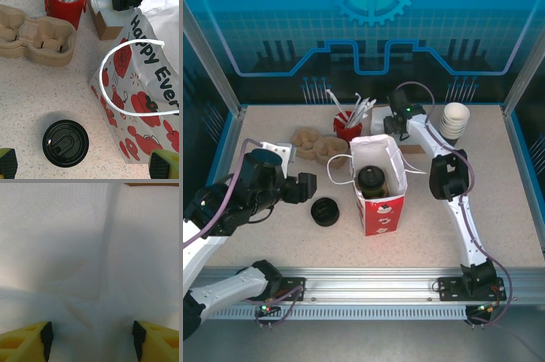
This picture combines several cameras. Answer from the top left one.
In its own frame, the gripper should go toward the cardboard cup carrier at (25, 36) by 12.4cm left and 0.8cm up.
The side-to-side move that centers the gripper on the loose black lid at (65, 143) is 3.2cm left.
Only counting the approach direction, the cardboard cup carrier at (25, 36) is forward of the fingertip plane by 32.7cm.
In the pointing direction, the distance still to close between the jaws and the loose black lid at (65, 143) is 20.2cm.
